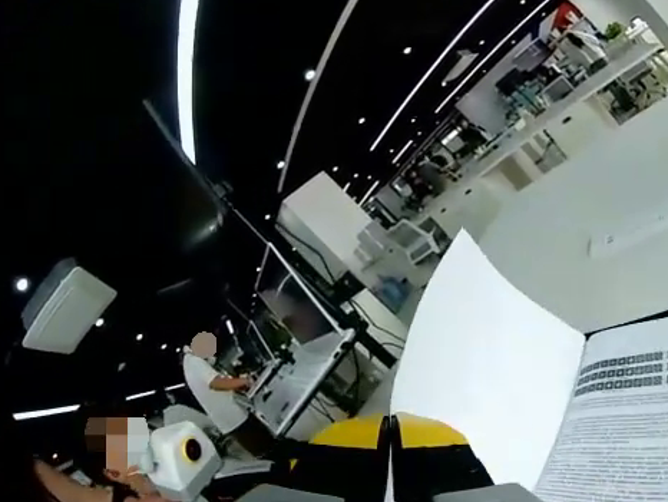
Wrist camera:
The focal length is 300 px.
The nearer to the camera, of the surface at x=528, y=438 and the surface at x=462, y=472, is the surface at x=462, y=472.
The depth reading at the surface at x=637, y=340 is 150 mm.
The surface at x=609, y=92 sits 2226 mm from the camera.
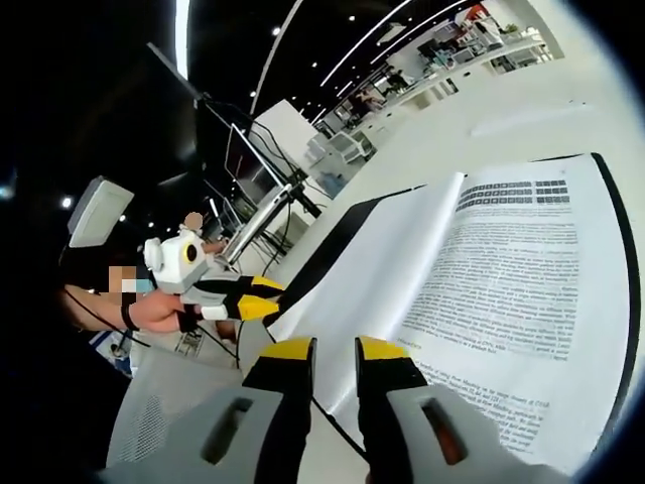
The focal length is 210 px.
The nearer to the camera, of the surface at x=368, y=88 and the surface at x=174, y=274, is the surface at x=174, y=274.
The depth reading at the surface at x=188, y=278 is 226 mm.
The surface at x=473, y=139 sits 285 mm from the camera.
